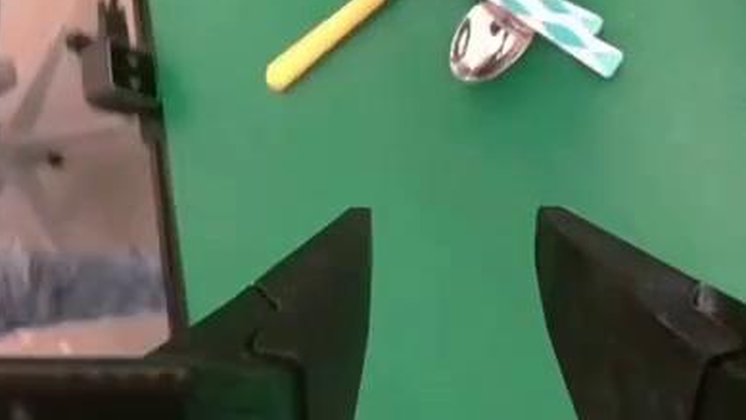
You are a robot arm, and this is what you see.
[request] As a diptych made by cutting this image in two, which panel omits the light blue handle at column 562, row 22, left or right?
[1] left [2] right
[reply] 1
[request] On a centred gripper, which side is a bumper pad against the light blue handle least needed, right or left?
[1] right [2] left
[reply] 2
